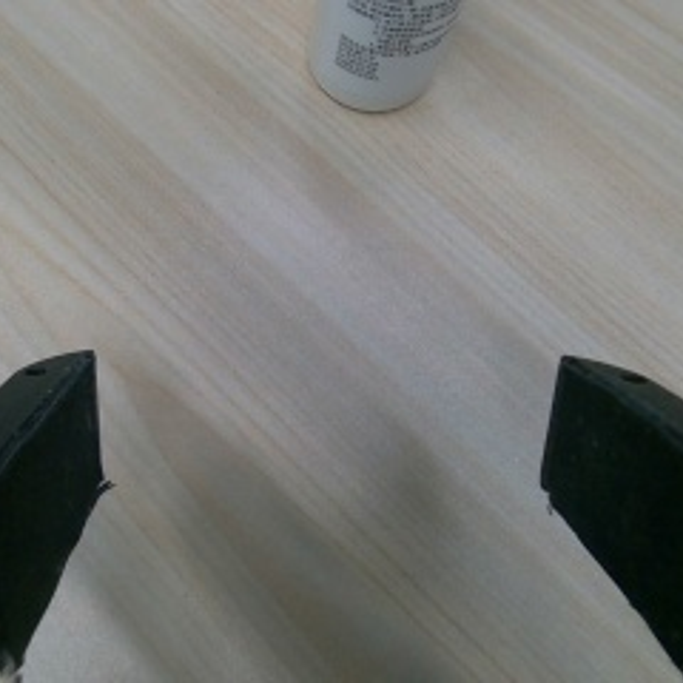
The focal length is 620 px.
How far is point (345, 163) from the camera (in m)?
0.144
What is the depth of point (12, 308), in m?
0.131
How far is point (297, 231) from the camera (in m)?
0.139
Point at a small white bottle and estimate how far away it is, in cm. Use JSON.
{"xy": [377, 35], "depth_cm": 12.4}
